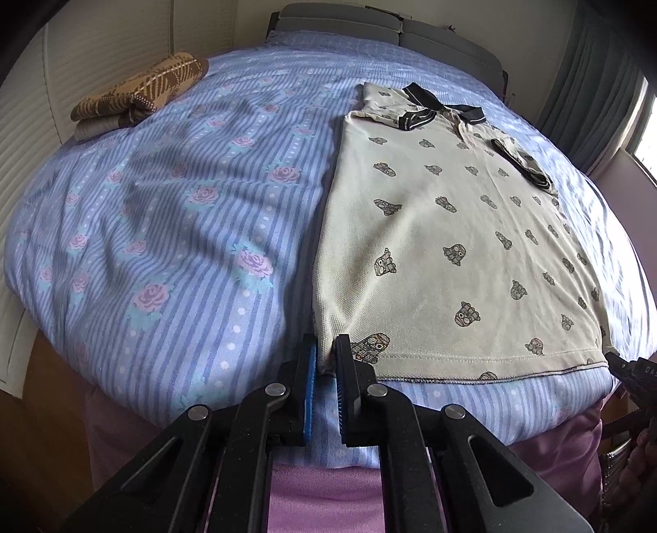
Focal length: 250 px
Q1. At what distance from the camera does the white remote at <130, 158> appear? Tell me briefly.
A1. The camera can't see the white remote from here.

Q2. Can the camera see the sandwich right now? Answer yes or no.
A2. No

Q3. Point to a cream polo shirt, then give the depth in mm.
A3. <444, 230>, 181 millimetres

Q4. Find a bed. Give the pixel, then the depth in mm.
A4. <173, 230>, 147 millimetres

